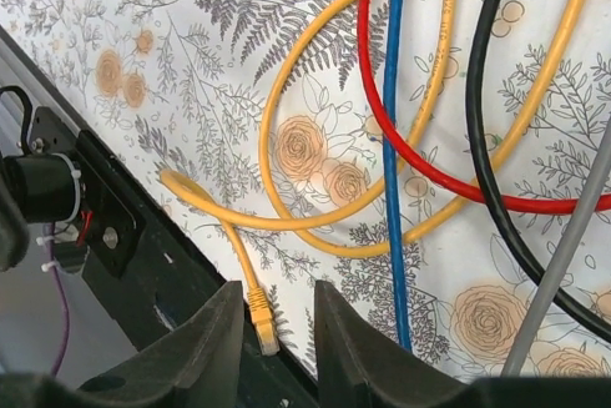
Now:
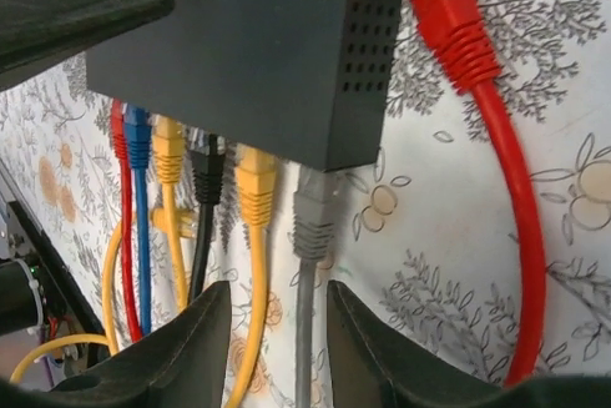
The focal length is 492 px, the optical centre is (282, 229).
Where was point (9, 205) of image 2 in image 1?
[41, 110]
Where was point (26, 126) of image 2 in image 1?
[88, 23]
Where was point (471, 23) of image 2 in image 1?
out of view
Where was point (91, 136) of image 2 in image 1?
[187, 17]
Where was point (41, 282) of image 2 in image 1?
[82, 174]
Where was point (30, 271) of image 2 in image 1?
[71, 163]
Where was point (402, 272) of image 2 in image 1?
[521, 63]
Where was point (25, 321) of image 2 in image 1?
[62, 210]
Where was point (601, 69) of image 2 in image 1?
out of view
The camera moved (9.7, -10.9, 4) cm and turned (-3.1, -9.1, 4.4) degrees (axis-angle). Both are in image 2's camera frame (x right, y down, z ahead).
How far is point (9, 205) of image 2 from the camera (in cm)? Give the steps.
In image 1: (41, 110)
Lens distortion: small
With the camera's turn undone = (41, 110) rotated by (3.1, 9.1, -4.4) degrees = (120, 105)
Parallax in x = 120 - 9 = 111 px
Pixels from centre = 120 - 282 = -162 px
Depth = (focal length × move right - pixels from centre × move ahead) / parallax = (492 × 9.7 - (-162) × 4) / 111 = (4772.4 - (-648)) / 111 = 5420.4 / 111 = 48.8 cm
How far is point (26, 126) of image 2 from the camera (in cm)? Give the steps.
In image 1: (88, 23)
Lens distortion: small
With the camera's turn undone = (88, 23) rotated by (3.1, 9.1, -4.4) degrees = (155, 15)
Parallax in x = 155 - 26 = 129 px
Pixels from centre = 155 - 282 = -127 px
Depth = (focal length × move right - pixels from centre × move ahead) / parallax = (492 × 9.7 - (-127) × 4) / 129 = (4772.4 - (-508)) / 129 = 5280.4 / 129 = 40.9 cm
